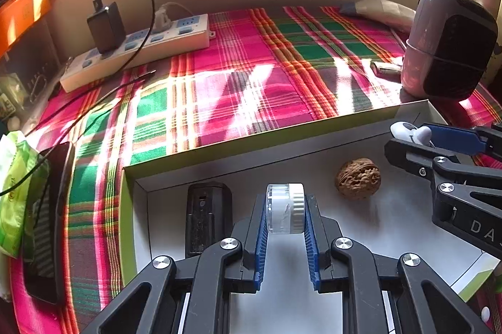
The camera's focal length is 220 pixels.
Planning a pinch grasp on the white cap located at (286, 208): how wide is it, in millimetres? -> 18 mm
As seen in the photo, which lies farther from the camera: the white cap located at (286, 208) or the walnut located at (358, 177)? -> the walnut
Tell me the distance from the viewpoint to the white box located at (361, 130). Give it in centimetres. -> 16.1 cm
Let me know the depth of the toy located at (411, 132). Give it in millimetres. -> 136 mm
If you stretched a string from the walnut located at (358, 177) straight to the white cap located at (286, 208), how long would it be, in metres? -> 0.054 m
